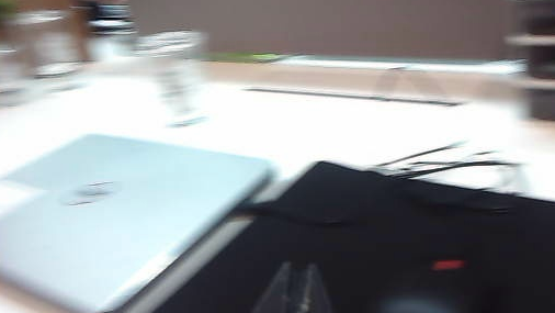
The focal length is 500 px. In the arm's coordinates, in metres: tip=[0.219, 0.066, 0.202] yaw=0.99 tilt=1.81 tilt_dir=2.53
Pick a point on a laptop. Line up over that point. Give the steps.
Laptop: at (117, 208)
Where the gripper would land: below the picture
Gap right in the picture ≈ -0.237 m
Gap up in the picture ≈ 0.342 m
Picture right, in the arm's axes = (cos(yaw), sin(yaw)) = (cos(0.99), sin(0.99)) = (0.549, 0.836)
Picture up, in the arm's axes = (-sin(yaw), cos(yaw)) = (-0.836, 0.549)
Move = gap right · picture right + gap up · picture up = -0.237 · (0.549, 0.836) + 0.342 · (-0.836, 0.549) = (-0.416, -0.010) m
Target = tip + move = (0.219, 0.066) + (-0.416, -0.010) = (-0.197, 0.056) m
Length of the move = √((-0.416)² + (-0.010)²) = 0.416 m
Lined up before moving (within 0.02 m)? 0.416 ≥ 0.02, so no
